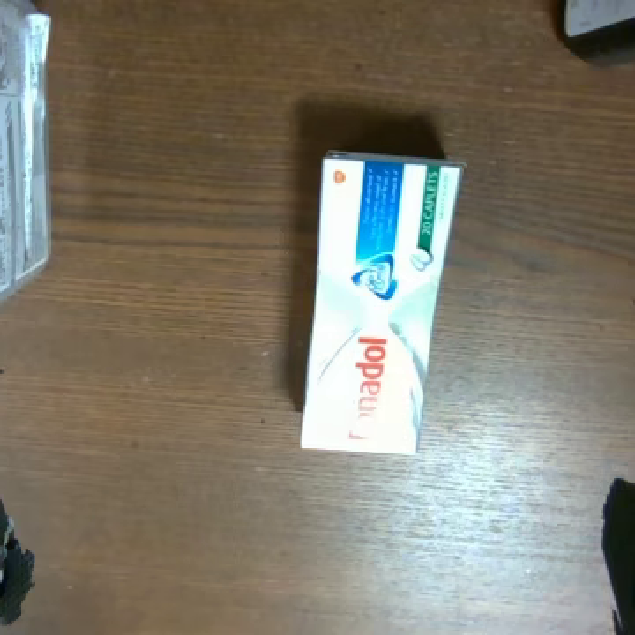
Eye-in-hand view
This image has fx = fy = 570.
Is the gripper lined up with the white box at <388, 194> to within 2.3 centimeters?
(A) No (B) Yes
A
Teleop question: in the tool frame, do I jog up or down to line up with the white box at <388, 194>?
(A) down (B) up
B
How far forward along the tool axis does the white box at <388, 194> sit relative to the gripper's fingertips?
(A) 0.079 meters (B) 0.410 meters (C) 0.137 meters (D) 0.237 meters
C
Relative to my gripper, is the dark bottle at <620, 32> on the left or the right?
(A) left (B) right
B
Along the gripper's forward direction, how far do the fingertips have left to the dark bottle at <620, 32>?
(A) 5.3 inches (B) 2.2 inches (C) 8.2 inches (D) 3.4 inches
A
